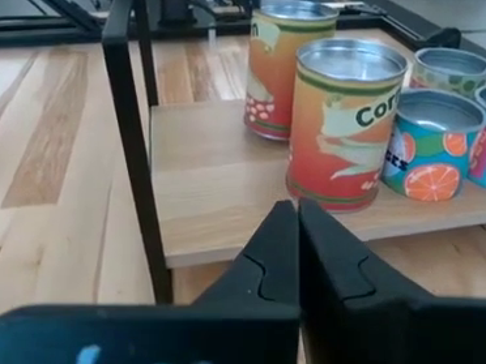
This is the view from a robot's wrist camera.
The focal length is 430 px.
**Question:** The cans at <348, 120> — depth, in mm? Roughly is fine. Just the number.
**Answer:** 253

